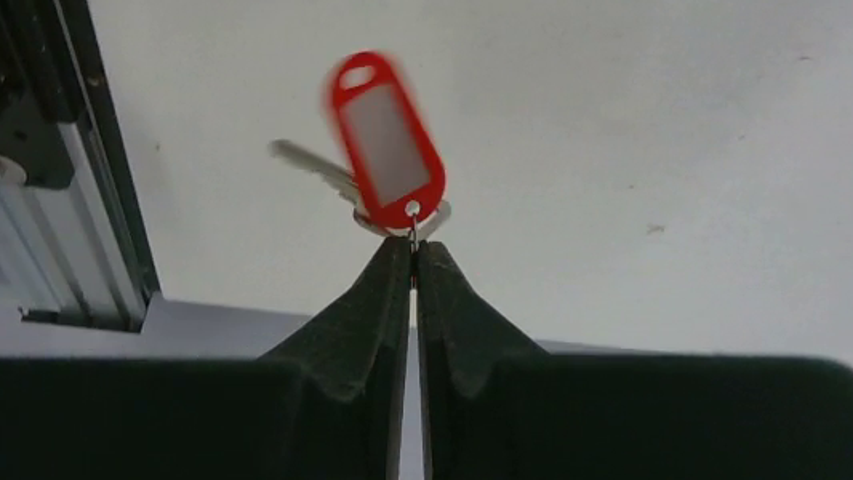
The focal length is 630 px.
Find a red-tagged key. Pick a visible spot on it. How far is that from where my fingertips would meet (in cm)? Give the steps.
Where the fingertips would meet: at (413, 247), depth ≈ 14.9 cm
Red-tagged key: at (394, 160), depth ≈ 15.3 cm
Ahead = object depth - fingertip depth = 15.3 - 14.9 = 0.4 cm
Right of the fingertips ≈ -0.5 cm
Down from the fingertips ≈ -2.0 cm
Total distance = sqrt(ahead^2 + right^2 + down^2) = sqrt(0.4^2 + (-0.5)^2 + (-2.0)^2) = 2.1 cm
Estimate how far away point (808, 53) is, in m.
0.280
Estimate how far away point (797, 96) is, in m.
0.301
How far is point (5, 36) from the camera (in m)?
0.267
